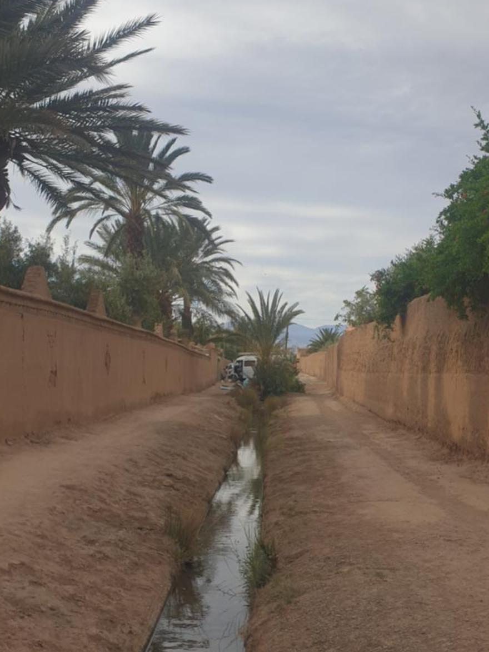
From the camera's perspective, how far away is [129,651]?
19.1 ft

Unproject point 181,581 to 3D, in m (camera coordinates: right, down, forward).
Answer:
(-0.57, 2.34, 8.00)

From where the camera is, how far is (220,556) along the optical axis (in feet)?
29.3

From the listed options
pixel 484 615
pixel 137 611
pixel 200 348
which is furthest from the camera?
pixel 200 348

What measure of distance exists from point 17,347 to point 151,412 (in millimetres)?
9362

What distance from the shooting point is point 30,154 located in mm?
14182

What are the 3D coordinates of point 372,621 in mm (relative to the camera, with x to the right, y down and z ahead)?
(757, 1755, 5169)

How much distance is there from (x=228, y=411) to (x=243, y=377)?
15188mm

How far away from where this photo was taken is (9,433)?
11601 mm

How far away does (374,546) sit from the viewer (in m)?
6.89

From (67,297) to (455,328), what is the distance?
491 inches

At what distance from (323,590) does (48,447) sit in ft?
21.9

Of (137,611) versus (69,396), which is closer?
(137,611)

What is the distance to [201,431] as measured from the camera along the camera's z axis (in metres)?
17.7

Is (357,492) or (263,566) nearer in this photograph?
(263,566)

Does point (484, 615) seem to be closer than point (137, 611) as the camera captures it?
Yes

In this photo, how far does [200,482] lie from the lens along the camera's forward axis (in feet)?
41.1

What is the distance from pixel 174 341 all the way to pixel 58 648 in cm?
2494

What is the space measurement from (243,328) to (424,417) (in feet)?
64.8

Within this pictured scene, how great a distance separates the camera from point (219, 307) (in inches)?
1505

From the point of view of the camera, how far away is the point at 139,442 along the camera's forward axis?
43.8 ft

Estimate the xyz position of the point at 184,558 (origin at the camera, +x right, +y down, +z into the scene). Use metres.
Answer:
(-0.58, 2.24, 8.40)

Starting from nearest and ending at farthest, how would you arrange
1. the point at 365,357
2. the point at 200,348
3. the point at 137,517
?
the point at 137,517 → the point at 365,357 → the point at 200,348
